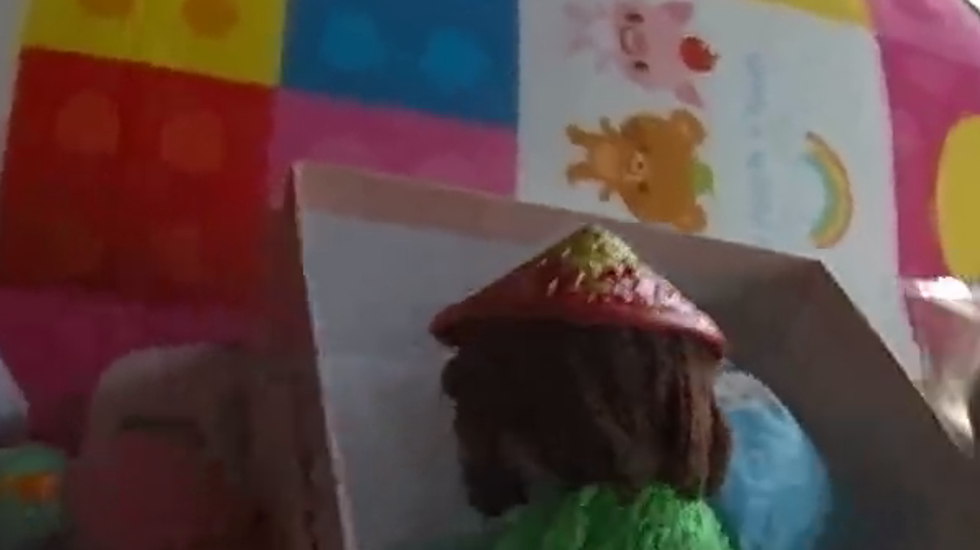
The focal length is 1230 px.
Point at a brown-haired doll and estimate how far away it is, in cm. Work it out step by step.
Pixel: (585, 369)
Endpoints: (462, 466), (718, 412)
Apparent span = sqrt((718 - 462)^2 + (466 - 412)^2) = 262 px
Physical span: about 6.6 cm
Distance = focal length * physical span / apparent span = 1230 * 6.6 / 262 = 31.0 cm
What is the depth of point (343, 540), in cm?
23.2
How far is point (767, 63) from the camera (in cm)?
56.5
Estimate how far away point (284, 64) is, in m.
0.443
